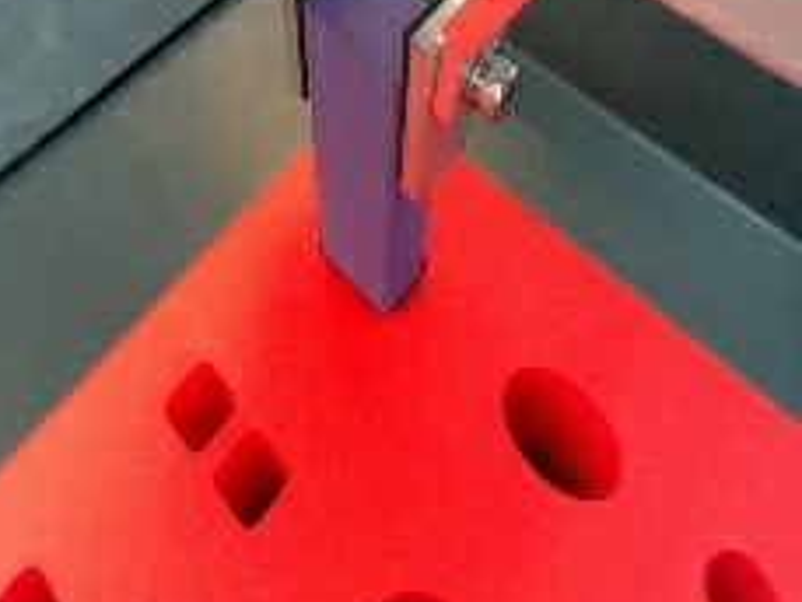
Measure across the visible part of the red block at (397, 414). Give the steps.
Physical size ≈ 22.5 cm
Opposite edges: (54, 414), (782, 414)
Size in pixels = 782 − 54 = 728 px
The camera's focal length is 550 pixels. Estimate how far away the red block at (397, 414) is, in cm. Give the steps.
Depth = focal length × physical size / size in pixels = 550 × 22.5 / 728 = 17.0 cm
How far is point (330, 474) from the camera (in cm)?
16.1
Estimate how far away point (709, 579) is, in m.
0.155
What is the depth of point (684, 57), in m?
0.251
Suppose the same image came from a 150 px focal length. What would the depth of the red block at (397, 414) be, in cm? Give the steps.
Depth = focal length × physical size / size in pixels = 150 × 22.5 / 728 = 4.6 cm
